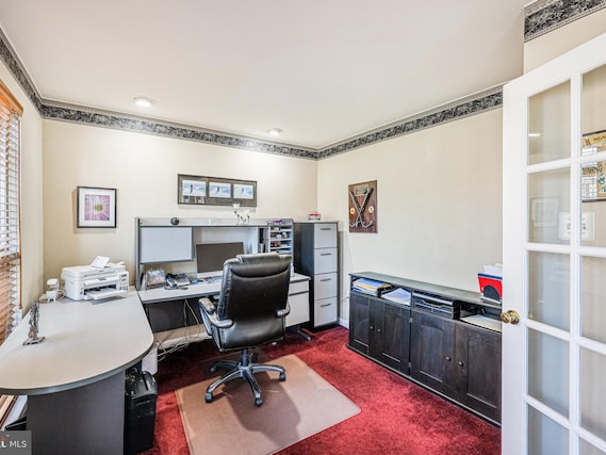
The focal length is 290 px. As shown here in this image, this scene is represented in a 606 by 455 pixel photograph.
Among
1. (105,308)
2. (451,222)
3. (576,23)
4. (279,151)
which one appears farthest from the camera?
(279,151)

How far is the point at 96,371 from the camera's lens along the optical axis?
1.20 meters

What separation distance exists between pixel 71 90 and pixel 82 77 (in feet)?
1.07

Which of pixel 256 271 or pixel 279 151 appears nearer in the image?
pixel 256 271

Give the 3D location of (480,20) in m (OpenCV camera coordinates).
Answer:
(0.96, -1.12, 1.59)

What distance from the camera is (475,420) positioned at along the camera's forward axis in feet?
6.76

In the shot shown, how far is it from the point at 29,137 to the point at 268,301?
221cm

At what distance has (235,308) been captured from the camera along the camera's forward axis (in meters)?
2.14

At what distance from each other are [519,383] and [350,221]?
253cm

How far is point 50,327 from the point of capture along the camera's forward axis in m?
1.67

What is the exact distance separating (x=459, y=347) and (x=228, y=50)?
265 centimetres

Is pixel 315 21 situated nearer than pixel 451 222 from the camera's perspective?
Yes

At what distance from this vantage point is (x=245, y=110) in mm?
2801

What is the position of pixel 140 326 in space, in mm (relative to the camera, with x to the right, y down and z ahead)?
(-971, 590, 1709)

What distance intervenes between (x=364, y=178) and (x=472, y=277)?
5.29 ft

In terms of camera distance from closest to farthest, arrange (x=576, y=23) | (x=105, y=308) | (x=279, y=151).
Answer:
(x=576, y=23) → (x=105, y=308) → (x=279, y=151)

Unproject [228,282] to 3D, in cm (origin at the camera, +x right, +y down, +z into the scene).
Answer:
(-53, 40, 206)

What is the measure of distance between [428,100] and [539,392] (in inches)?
90.1

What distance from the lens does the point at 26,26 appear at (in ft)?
5.21

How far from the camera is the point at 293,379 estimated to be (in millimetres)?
2538

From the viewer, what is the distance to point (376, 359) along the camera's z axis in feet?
9.47

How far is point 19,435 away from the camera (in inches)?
48.7

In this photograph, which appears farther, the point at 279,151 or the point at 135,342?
the point at 279,151
